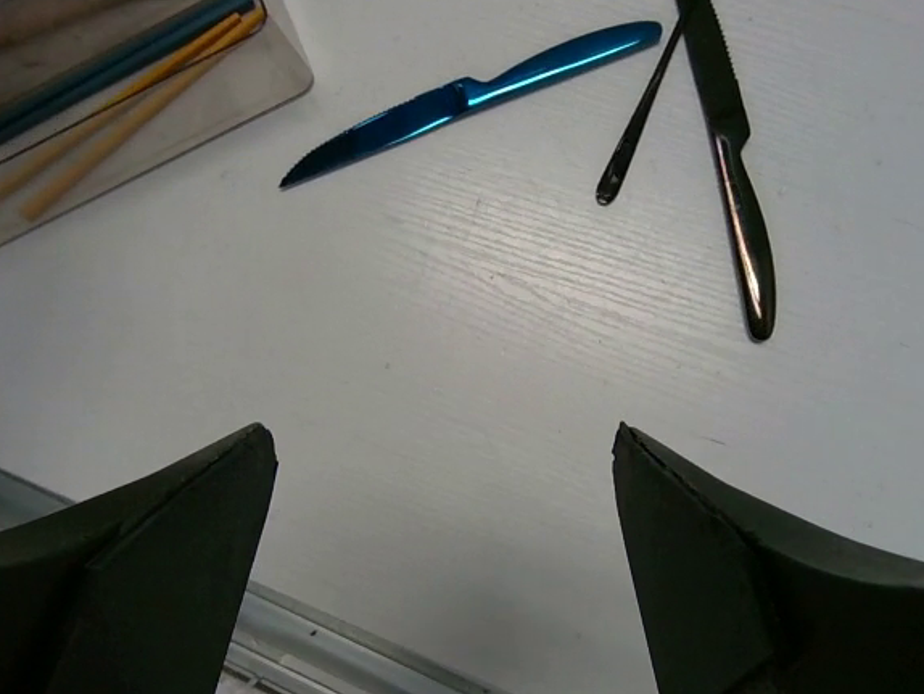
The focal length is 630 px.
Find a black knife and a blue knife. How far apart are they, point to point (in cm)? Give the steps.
Black knife: pixel (705, 44), depth ≈ 31.9 cm
Blue knife: pixel (462, 97), depth ≈ 33.4 cm
Gap in the image plane ≈ 12.6 cm
Depth gap = 33.4 - 31.9 = 1.5 cm
Distance = √(gap in the image plane² + depth gap²) = √(12.6² + 1.5²) = 12.7 cm
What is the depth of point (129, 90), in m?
0.361
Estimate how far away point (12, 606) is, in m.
0.064
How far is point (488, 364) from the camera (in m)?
0.327
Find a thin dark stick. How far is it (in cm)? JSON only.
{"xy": [620, 160], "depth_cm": 32.4}
